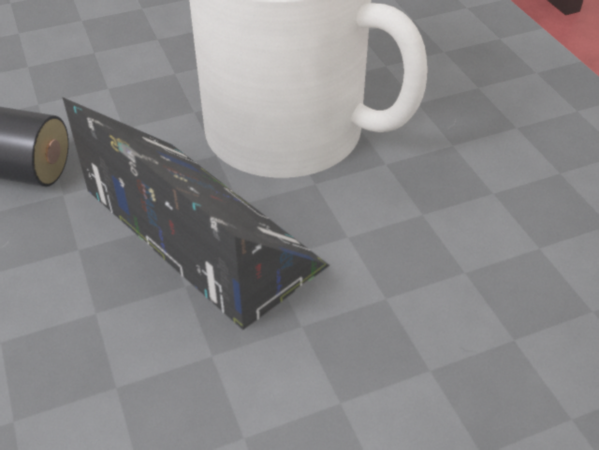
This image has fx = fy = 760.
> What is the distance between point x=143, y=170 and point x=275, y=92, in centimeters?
7 cm
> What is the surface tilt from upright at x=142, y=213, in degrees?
0°
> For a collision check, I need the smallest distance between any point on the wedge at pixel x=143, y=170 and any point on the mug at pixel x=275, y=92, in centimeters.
1 cm
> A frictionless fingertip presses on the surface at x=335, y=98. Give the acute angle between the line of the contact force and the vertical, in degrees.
90°
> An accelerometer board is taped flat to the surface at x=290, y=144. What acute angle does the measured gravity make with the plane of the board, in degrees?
0°
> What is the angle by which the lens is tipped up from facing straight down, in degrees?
44°
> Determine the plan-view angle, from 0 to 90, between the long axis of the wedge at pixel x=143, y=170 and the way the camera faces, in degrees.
44°
